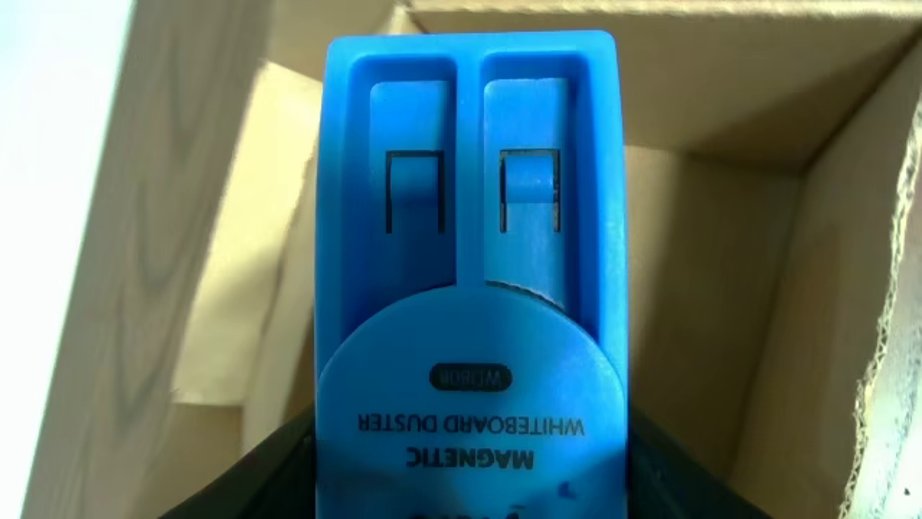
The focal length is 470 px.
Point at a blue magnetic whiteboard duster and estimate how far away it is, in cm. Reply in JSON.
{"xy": [471, 322], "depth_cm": 7.1}
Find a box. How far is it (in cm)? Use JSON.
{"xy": [770, 430], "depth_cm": 15.4}
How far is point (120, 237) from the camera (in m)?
0.364
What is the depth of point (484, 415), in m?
0.070
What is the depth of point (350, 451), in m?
0.072
